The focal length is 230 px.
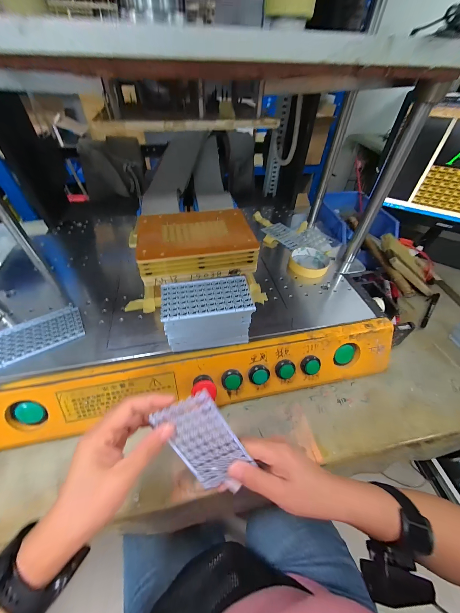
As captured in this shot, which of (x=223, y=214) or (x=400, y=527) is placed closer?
(x=400, y=527)

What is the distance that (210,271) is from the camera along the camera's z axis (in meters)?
0.392

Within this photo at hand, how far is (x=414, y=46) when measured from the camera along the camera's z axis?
19.8 centimetres

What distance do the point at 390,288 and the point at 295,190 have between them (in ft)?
1.155

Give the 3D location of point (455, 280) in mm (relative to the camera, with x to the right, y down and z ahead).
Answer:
(607, -69, 619)

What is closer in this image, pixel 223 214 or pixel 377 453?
pixel 377 453

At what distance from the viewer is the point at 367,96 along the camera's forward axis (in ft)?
5.483

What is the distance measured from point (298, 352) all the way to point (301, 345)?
12mm

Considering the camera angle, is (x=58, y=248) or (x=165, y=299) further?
(x=58, y=248)

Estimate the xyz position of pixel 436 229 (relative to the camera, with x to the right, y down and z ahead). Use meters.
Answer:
(0.597, -0.222, 0.663)

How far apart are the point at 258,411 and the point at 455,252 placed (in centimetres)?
75.1

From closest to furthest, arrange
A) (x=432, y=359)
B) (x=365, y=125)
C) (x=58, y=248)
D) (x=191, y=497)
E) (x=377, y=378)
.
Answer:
(x=191, y=497) → (x=377, y=378) → (x=432, y=359) → (x=58, y=248) → (x=365, y=125)

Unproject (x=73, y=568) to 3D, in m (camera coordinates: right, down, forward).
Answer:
(-0.129, 0.216, 0.189)

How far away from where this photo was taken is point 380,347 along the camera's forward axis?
392 mm

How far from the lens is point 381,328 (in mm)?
384

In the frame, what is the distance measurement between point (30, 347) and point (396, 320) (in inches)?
26.47

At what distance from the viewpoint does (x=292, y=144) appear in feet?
1.843

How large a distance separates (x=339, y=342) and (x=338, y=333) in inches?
0.66

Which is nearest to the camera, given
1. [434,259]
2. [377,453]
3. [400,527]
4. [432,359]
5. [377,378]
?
[400,527]

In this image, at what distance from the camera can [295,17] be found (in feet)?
0.734

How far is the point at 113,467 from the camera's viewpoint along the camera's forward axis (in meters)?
0.197

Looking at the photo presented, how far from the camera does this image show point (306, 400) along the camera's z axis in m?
0.383

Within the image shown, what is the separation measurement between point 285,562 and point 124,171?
97.4 centimetres
